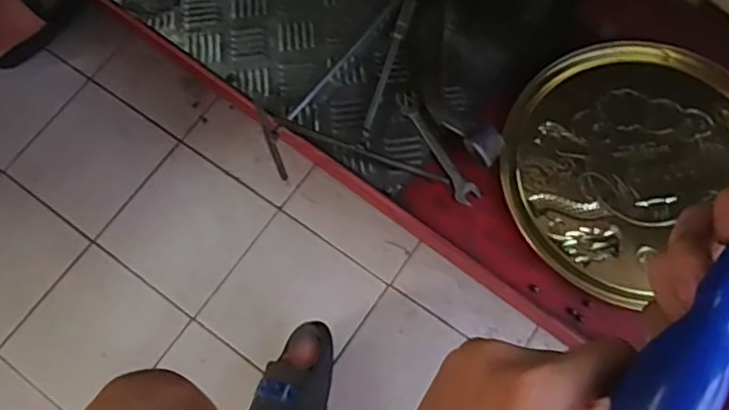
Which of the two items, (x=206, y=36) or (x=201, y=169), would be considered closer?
(x=206, y=36)

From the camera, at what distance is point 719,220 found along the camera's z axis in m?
0.245

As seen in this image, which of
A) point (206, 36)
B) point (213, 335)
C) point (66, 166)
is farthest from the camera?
point (66, 166)

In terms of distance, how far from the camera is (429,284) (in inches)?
35.13

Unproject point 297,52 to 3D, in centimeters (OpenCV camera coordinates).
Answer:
(-7.0, -15.7, 65.3)

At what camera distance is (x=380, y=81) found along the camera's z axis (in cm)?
62.5

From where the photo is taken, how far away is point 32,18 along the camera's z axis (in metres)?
1.021

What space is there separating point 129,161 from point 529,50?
645 millimetres

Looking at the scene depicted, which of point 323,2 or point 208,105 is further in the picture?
point 208,105

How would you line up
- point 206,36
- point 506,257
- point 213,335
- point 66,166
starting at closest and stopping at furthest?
point 506,257
point 206,36
point 213,335
point 66,166

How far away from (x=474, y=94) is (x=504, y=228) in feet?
0.450

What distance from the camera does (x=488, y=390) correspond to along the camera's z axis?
0.742 feet

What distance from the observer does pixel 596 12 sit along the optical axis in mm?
653

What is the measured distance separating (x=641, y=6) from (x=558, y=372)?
0.544 m

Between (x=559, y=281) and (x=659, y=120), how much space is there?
192 mm

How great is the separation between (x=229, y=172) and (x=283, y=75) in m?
0.351

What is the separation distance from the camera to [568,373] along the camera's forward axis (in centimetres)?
22.2

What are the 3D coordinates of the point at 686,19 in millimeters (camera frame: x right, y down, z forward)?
(323, -186, 635)

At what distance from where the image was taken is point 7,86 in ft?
3.474

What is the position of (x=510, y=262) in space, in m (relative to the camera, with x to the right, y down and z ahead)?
(0.131, 0.052, 0.565)

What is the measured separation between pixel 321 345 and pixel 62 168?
1.738 feet

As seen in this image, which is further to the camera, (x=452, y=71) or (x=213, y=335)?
(x=213, y=335)

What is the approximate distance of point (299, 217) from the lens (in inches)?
36.96
